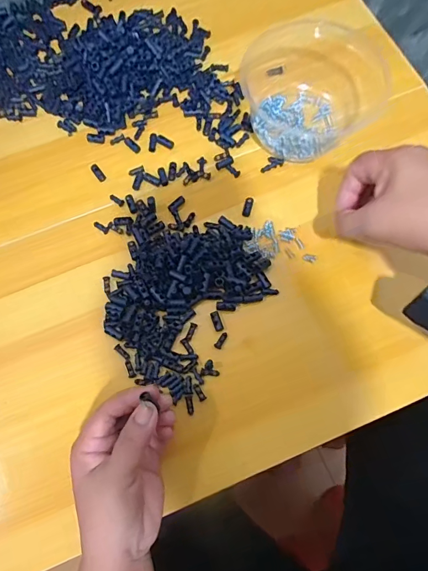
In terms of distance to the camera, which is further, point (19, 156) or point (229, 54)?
point (229, 54)

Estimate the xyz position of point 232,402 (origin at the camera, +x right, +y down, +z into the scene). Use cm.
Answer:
(1.6, 10.7, 33.5)

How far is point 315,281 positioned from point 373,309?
59mm

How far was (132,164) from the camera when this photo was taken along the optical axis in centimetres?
43.5

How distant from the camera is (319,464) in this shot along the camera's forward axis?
0.741m

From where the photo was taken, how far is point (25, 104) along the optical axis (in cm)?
46.1

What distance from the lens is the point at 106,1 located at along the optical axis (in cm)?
53.9

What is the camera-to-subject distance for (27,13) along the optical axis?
1.689ft

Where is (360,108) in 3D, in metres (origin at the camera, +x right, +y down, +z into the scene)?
(0.156, -0.182, 0.487)

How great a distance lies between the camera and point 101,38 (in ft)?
1.560

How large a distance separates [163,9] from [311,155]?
0.263 metres

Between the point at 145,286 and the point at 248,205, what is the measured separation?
0.139 metres

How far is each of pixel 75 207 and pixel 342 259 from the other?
0.889 feet

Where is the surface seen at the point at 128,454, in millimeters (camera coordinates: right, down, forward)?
(-59, 117, 246)

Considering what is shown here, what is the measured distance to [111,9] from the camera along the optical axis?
21.00 inches

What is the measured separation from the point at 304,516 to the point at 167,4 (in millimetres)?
776

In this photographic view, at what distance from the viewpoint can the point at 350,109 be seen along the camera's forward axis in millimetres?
481

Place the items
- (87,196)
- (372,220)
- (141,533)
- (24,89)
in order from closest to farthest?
1. (141,533)
2. (372,220)
3. (87,196)
4. (24,89)

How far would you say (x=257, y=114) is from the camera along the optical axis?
0.463 metres

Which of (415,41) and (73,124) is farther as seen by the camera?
(415,41)

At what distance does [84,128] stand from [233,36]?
0.211m

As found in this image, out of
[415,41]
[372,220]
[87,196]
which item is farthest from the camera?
[415,41]

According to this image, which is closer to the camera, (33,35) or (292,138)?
(292,138)
